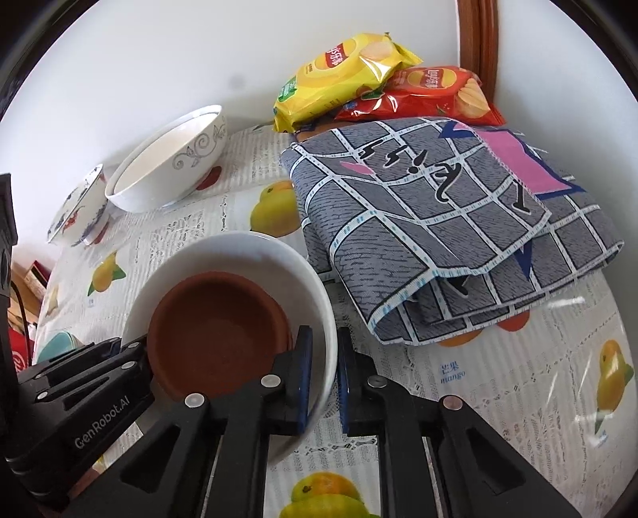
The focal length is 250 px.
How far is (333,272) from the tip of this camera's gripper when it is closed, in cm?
4.2

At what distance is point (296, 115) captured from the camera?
247 mm

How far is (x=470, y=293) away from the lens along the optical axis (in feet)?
0.41

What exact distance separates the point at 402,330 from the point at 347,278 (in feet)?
0.13

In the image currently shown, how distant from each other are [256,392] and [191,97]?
0.44 meters

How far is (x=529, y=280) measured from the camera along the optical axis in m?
0.12

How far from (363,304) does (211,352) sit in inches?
3.38

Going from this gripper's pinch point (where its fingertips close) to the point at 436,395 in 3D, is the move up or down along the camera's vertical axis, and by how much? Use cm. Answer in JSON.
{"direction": "down", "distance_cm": 3.6}

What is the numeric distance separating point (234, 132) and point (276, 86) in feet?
0.35

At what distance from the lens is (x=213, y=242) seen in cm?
13.1

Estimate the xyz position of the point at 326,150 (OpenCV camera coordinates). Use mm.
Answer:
(2, -96, 179)

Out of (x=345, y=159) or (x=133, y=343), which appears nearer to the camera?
(x=133, y=343)

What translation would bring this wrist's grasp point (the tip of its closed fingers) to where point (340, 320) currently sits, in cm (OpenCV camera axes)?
(1.0, -0.5, 2.4)

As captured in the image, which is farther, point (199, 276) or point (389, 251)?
point (199, 276)

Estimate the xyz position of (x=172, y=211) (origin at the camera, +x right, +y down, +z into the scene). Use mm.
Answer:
(-183, -73, 252)

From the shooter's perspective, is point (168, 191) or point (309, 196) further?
point (168, 191)

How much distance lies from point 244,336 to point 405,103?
0.917ft

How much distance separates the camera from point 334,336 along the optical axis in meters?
0.09

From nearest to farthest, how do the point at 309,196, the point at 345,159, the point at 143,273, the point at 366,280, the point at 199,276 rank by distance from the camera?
the point at 366,280
the point at 199,276
the point at 309,196
the point at 345,159
the point at 143,273

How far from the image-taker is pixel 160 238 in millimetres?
233

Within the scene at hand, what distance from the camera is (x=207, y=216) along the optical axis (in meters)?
0.23

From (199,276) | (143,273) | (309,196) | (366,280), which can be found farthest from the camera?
(143,273)

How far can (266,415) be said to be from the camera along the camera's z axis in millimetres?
64

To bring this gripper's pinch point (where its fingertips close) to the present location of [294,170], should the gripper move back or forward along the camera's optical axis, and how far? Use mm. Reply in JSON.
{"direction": "forward", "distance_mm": 37}

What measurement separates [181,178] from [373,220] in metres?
0.22

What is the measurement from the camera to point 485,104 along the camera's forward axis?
0.575 ft

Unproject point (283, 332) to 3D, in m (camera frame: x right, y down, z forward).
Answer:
(-0.020, 0.029, 0.116)
